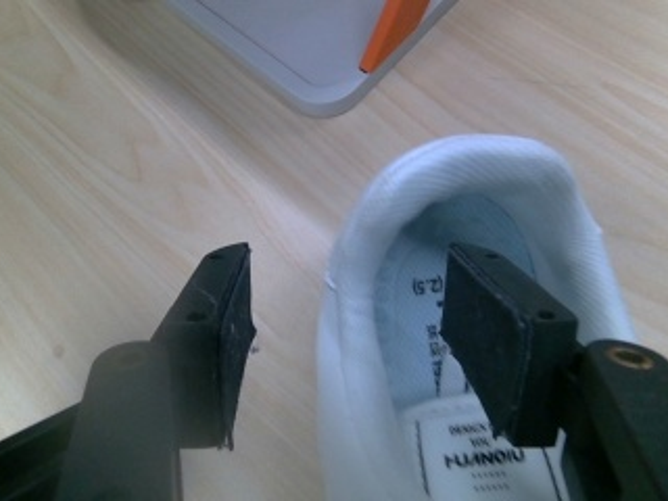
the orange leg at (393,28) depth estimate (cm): 20.7
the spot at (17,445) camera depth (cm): 5.9
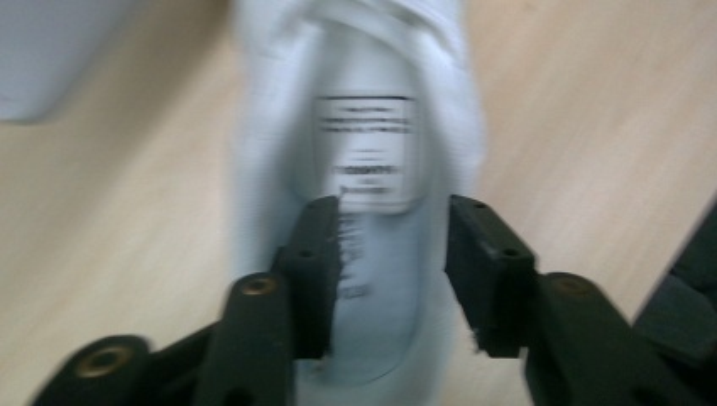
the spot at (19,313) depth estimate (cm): 19.9
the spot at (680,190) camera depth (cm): 21.1
